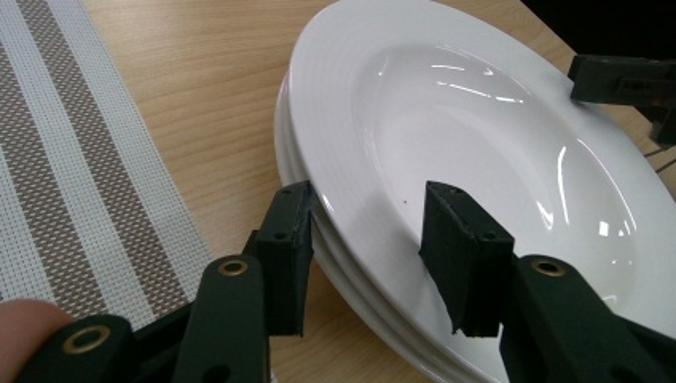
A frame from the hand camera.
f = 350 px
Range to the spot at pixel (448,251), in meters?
Somewhere near 0.082 m.
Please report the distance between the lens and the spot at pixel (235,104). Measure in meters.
Its depth is about 0.179 m.
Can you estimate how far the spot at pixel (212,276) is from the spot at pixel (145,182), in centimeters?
The distance is about 9.6 cm.
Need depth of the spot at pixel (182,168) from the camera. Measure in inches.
Its depth is about 5.9 in.
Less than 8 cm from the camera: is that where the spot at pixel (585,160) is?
No
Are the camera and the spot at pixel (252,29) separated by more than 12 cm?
Yes
